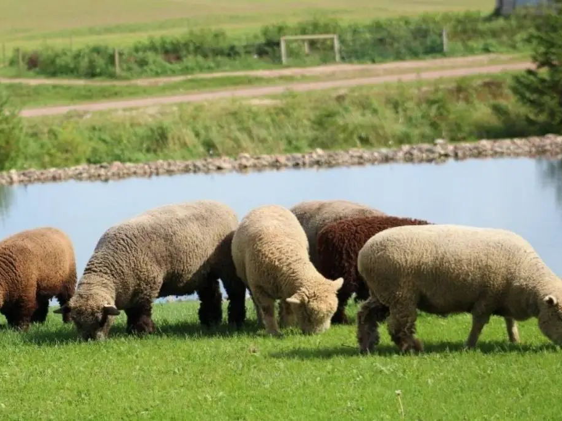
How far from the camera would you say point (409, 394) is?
9592mm

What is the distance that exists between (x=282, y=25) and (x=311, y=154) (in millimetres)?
22530

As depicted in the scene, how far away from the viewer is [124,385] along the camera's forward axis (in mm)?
10508

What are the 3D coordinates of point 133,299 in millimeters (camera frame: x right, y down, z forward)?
(-1725, 1040, 13413)

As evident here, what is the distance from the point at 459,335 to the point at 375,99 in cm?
3082

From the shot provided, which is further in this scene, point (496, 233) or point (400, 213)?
point (400, 213)

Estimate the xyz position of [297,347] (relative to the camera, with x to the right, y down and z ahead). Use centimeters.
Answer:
(17, 139, 1168)

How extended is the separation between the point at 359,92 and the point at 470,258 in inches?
1283

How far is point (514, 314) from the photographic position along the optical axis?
36.7 ft

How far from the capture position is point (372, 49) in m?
52.8

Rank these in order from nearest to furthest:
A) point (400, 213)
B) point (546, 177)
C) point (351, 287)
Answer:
point (351, 287)
point (400, 213)
point (546, 177)

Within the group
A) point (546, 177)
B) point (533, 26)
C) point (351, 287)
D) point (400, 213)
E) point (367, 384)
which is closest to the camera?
point (367, 384)

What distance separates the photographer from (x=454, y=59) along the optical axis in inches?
2013

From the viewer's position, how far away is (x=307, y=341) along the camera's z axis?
39.2ft

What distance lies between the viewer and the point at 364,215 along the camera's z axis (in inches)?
564

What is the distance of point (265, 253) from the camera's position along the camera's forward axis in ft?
41.5

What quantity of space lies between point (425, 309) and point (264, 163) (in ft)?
86.6

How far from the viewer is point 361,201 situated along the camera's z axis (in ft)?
92.4

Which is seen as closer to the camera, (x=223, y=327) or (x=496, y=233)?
(x=496, y=233)

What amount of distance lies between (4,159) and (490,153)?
15970 mm

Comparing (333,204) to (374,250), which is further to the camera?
(333,204)

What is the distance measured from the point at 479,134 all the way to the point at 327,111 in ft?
17.9

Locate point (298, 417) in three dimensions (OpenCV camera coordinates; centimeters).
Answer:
(14, 167, 926)
